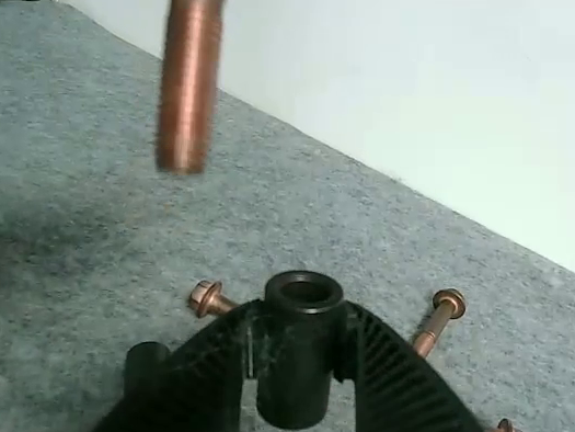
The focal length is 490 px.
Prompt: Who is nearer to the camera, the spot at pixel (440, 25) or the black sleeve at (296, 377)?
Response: The black sleeve at (296, 377)

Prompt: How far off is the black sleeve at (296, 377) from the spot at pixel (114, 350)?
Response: 0.124 m

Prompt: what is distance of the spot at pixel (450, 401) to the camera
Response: 0.089 m

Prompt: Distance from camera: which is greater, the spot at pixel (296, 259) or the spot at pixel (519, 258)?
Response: The spot at pixel (519, 258)

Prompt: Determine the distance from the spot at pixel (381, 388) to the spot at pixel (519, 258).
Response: 0.343 m

